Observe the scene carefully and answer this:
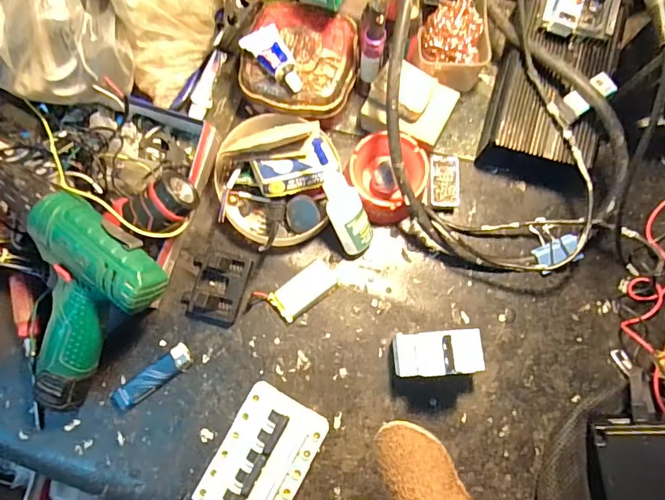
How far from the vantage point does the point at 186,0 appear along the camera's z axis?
416 mm

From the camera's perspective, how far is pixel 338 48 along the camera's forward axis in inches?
18.34

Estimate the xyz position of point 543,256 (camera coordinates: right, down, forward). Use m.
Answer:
(0.214, 0.006, 0.470)

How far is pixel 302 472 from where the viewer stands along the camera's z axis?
0.406 m

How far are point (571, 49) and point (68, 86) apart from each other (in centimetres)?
49.3

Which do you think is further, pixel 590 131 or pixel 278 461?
pixel 590 131

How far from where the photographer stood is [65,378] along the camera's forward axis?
1.357ft

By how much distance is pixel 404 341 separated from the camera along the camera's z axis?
1.386ft

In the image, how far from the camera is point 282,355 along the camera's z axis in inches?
18.28

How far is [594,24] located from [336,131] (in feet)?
0.896

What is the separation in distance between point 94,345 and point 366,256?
0.272 m

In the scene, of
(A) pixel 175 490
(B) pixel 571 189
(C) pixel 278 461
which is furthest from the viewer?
(B) pixel 571 189

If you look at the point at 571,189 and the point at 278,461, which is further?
the point at 571,189

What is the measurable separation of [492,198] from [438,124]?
102 mm

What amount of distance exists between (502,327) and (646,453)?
151 millimetres

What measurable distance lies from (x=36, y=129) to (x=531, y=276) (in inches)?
21.18

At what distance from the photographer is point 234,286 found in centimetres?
46.8

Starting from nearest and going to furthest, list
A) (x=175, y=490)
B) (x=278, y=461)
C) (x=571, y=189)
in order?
(x=278, y=461) < (x=175, y=490) < (x=571, y=189)

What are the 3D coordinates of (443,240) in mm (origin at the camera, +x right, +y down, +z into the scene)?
(110, -9, 460)

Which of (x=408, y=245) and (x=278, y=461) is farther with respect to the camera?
(x=408, y=245)

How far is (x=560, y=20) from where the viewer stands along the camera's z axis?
1.440 ft

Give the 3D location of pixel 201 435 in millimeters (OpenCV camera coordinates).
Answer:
(-129, 181, 451)

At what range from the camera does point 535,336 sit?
47.3 centimetres
